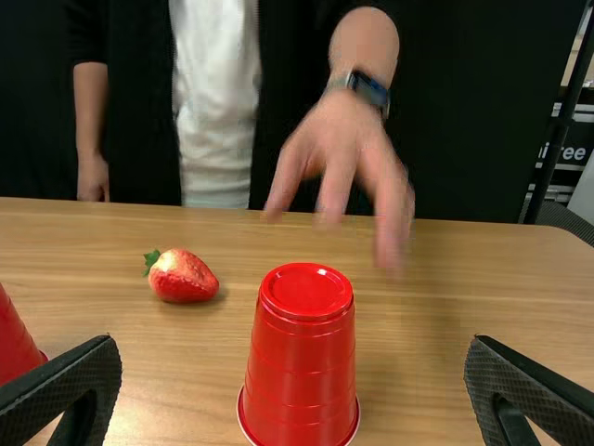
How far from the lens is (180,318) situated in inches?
14.88

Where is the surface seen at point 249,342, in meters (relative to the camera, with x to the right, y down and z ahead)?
(-0.041, 0.114, 0.350)

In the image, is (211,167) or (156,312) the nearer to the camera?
(156,312)

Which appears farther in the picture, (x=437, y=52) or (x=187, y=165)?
(x=437, y=52)

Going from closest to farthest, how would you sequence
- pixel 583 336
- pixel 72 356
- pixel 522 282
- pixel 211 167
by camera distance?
pixel 72 356
pixel 583 336
pixel 522 282
pixel 211 167

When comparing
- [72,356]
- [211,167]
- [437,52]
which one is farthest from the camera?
[437,52]

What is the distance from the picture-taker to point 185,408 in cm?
28.2

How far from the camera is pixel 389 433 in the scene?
0.269 meters

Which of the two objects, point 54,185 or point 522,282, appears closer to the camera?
point 522,282

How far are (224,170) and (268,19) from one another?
0.256 meters

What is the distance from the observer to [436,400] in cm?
29.7

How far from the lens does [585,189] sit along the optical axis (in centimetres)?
200.7

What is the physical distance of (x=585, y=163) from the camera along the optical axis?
212.1 centimetres

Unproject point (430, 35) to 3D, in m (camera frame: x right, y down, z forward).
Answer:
(0.274, -0.372, 0.702)

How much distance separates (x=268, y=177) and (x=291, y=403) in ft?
1.551

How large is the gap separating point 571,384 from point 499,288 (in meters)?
0.439

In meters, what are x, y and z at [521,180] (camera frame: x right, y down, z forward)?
(0.528, -0.101, 0.820)

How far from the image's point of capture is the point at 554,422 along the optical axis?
6.3cm

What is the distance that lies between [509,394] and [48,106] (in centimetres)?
89.3

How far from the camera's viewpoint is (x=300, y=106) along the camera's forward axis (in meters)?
0.624

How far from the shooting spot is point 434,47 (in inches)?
27.93

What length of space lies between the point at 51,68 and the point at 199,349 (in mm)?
686

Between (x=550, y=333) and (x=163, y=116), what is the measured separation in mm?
624
